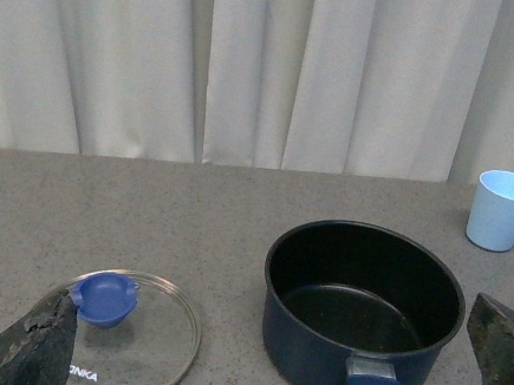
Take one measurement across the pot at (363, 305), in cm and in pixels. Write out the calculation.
Actual size ≈ 13.4 cm
Edges: (263, 340), (430, 370)
Apparent size = √((430 - 263)² + (370 - 340)²) = 170 px
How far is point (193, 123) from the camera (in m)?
0.710
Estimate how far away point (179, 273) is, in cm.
52.1
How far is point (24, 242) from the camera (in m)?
0.549
